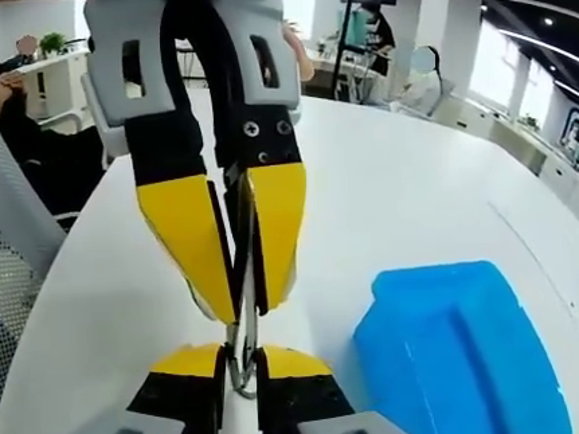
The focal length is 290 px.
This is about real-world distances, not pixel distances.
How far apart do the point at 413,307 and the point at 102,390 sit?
201mm

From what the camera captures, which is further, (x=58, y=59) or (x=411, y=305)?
(x=58, y=59)

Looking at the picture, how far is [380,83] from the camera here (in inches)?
86.55

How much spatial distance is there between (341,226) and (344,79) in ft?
7.314

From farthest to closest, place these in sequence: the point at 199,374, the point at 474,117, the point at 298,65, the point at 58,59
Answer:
the point at 474,117
the point at 58,59
the point at 298,65
the point at 199,374

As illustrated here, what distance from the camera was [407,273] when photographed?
15.7 centimetres

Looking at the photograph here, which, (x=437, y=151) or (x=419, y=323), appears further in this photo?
(x=437, y=151)

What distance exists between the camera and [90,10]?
64 millimetres

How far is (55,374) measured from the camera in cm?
10.3

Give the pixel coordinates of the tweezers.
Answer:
(239,340)

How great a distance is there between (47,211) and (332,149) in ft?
1.241

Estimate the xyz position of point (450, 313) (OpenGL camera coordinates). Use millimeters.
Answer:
(134, -77, -196)

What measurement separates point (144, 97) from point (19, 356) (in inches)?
6.92

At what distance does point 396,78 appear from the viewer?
3936 millimetres

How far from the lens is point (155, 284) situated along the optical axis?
17.7cm

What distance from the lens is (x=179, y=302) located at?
0.170 metres

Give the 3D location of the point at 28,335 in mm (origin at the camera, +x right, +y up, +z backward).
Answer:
(-163, -79, -112)

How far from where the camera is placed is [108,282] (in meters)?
0.167
